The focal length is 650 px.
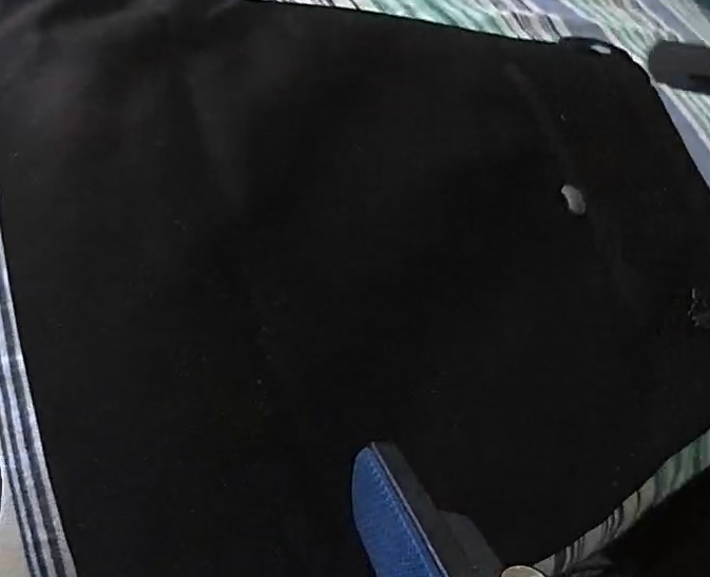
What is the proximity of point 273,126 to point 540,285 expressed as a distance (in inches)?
4.00

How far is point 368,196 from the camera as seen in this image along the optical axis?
0.658 feet

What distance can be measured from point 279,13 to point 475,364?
14.4 centimetres

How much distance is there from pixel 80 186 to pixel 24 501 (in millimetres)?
91

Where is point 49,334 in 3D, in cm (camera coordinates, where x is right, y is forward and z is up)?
(-7.9, 15.6, -1.2)

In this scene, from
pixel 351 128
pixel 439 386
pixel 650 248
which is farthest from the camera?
pixel 650 248

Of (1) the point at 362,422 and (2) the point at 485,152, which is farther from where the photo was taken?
(2) the point at 485,152

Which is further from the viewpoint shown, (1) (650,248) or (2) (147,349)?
(1) (650,248)

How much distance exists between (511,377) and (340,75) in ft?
0.377

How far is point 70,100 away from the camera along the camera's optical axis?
187 millimetres

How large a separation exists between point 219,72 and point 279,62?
2.1 cm

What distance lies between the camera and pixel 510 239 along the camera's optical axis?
0.216 metres

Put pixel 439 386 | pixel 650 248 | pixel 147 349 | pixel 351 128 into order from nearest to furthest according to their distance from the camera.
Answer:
1. pixel 147 349
2. pixel 439 386
3. pixel 351 128
4. pixel 650 248

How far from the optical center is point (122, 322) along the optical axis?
160 mm

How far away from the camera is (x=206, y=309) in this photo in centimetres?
16.9

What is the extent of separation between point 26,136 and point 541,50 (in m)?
0.219

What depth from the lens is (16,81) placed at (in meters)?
0.192

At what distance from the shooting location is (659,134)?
282 millimetres

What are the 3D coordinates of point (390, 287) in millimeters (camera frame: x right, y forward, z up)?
(11, 191, 0)

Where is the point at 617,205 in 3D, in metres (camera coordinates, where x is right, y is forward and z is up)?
(0.107, 0.246, 0.032)

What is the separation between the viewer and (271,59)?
213 millimetres

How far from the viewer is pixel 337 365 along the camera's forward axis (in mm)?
175

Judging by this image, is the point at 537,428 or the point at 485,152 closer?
the point at 537,428
